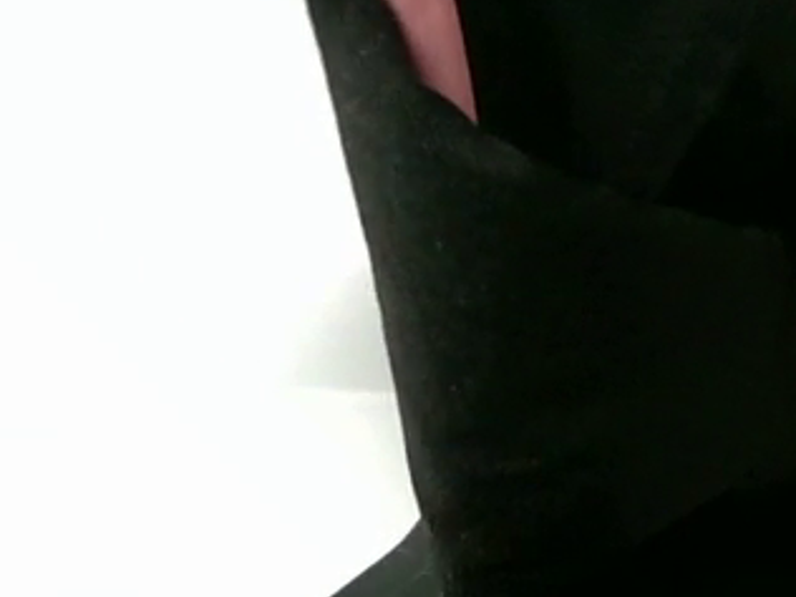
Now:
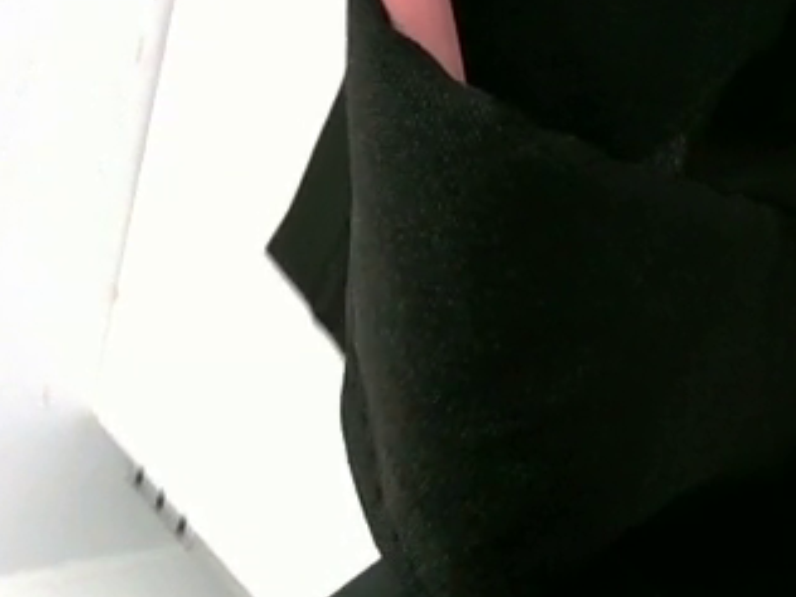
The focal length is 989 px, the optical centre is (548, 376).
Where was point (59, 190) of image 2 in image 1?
hidden
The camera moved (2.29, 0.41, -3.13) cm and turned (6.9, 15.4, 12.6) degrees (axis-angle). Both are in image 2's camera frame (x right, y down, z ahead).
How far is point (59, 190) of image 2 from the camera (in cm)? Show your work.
In image 1: hidden, so can't triangulate
Depth by eye: about 57.5 cm
